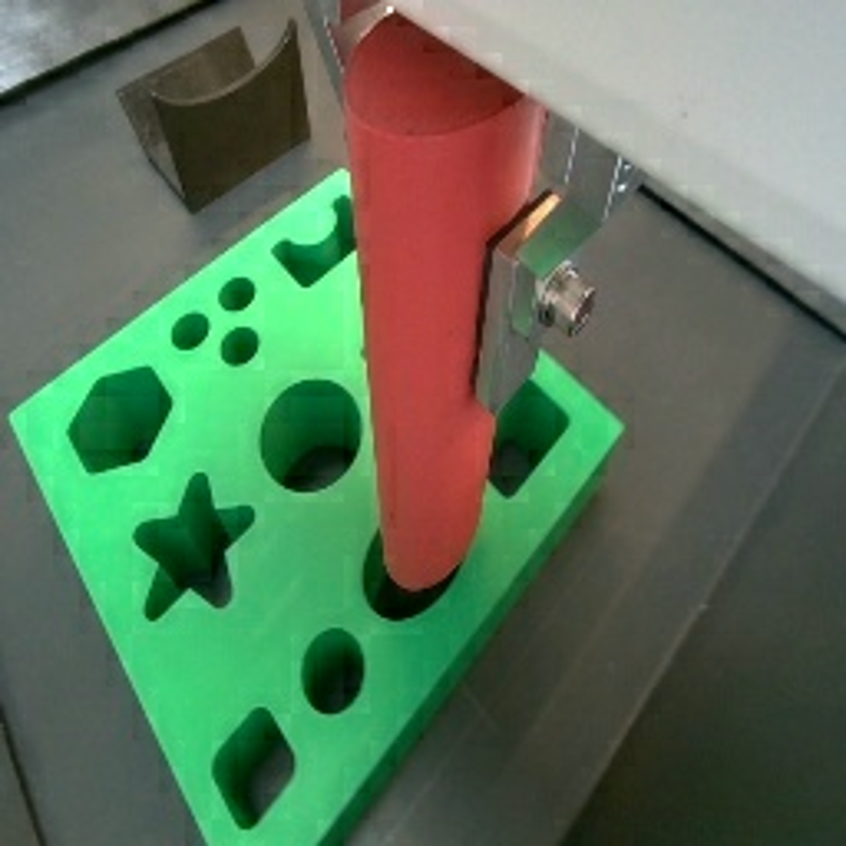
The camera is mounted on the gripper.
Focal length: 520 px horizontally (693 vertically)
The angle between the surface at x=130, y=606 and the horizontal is 1 degree.
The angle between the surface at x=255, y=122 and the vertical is 2 degrees.
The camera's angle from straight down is 35 degrees.
